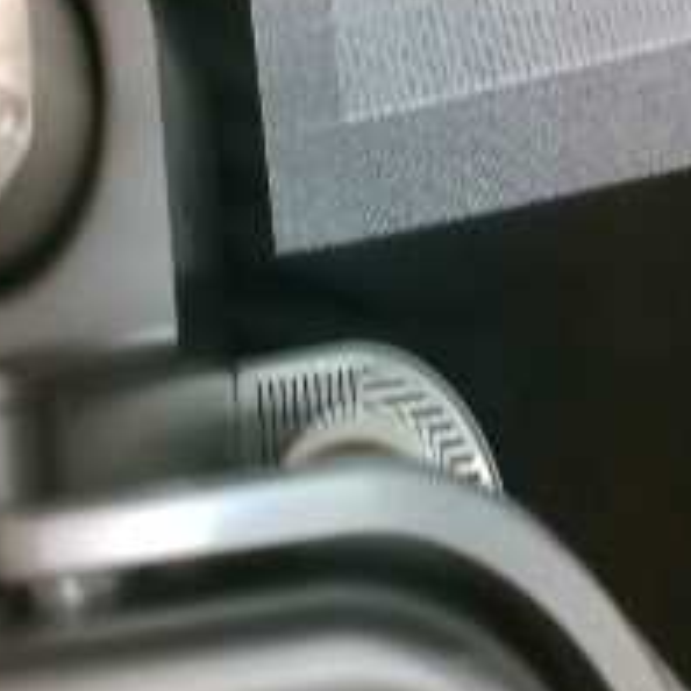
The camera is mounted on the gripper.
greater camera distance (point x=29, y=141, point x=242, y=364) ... point x=242, y=364
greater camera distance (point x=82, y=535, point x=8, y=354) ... point x=8, y=354
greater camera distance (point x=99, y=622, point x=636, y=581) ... point x=636, y=581
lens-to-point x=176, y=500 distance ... 15.4 centimeters
